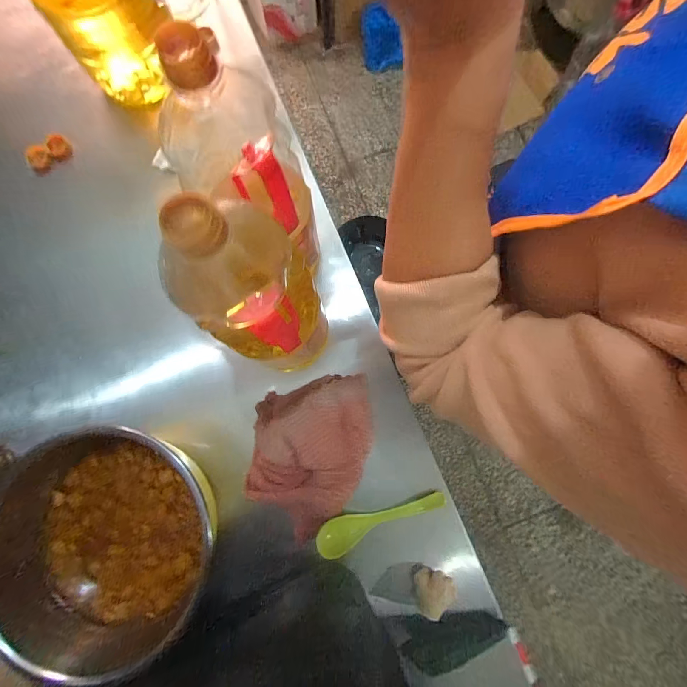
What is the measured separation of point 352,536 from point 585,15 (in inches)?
87.56

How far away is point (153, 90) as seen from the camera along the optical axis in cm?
51.7

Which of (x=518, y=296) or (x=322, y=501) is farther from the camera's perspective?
(x=322, y=501)

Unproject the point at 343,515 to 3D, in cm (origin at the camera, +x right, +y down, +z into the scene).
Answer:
(0.0, 22.5, 42.8)

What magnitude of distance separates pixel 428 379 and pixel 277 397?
25.9 centimetres

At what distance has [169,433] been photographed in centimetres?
59.5

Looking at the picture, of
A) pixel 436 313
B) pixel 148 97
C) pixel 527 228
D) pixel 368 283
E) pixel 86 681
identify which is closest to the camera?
pixel 527 228

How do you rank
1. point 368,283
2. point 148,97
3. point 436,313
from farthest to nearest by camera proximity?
point 368,283 > point 148,97 > point 436,313

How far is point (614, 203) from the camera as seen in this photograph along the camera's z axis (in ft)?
0.456

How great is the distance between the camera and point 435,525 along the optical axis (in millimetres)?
496

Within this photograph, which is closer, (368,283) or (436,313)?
(436,313)

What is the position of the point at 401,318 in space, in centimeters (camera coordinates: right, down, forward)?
(4.1, -1.8, 23.3)

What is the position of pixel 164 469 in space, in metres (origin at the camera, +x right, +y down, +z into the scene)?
(-0.229, 0.162, 0.421)

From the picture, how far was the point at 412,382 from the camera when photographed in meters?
0.252

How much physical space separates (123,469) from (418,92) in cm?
50.1

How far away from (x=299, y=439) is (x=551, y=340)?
31.7 cm

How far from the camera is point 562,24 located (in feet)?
4.887

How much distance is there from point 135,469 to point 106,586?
5.44 inches

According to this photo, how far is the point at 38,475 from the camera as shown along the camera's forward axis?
404mm

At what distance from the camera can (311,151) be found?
1.547 metres

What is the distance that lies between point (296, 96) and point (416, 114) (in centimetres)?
185.1

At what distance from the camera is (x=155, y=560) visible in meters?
0.409

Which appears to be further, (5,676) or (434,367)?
(5,676)
